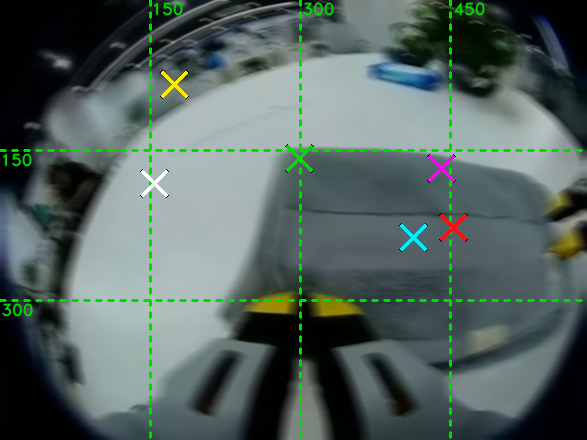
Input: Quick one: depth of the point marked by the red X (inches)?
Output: 4.5 inches
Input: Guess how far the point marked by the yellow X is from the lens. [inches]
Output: 144.5 inches
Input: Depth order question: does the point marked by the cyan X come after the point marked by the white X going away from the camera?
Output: Nope
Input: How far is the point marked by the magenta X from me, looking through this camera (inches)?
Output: 5.4 inches
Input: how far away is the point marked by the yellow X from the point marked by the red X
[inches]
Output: 245.2 inches
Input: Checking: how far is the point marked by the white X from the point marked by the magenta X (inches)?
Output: 17.0 inches
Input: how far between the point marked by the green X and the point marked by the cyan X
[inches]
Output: 4.4 inches
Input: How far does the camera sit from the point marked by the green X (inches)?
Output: 6.4 inches
